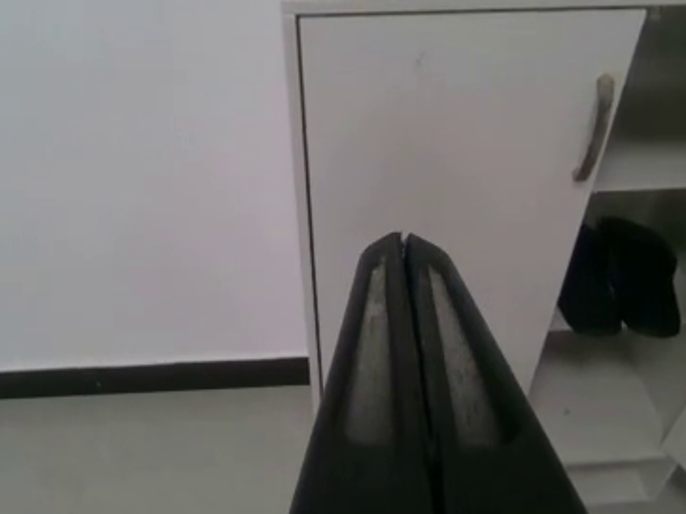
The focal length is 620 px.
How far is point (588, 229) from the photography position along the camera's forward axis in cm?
94.1

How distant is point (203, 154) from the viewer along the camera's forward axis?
904 mm

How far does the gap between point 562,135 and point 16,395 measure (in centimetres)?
112.3

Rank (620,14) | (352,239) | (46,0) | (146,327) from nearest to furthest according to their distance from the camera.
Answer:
(620,14), (352,239), (46,0), (146,327)

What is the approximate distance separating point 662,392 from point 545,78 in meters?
0.678

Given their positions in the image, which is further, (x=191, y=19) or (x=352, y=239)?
(x=191, y=19)

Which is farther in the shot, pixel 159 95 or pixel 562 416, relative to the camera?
pixel 562 416

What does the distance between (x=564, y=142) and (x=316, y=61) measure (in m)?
0.236

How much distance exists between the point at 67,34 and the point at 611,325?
0.794 m

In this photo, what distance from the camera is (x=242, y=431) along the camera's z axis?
1165mm

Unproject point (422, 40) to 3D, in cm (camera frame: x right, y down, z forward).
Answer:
(6.2, -16.9, 49.5)

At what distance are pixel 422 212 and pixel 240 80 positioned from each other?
0.370m

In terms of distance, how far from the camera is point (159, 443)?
1.149 m

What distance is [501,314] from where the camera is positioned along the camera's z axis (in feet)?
2.317

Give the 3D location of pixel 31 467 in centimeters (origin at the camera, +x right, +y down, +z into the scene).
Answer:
(-56.5, 38.2, 111.4)

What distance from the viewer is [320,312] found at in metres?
0.676

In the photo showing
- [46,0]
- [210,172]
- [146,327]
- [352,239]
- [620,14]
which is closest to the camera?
[620,14]

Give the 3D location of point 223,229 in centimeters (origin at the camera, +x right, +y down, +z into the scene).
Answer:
(-19.0, -4.2, 99.3)

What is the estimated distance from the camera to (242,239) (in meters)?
1.007

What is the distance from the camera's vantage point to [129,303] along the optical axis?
1.082 metres

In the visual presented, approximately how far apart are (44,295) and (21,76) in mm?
396

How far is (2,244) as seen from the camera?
3.241ft

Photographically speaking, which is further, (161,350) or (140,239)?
(161,350)
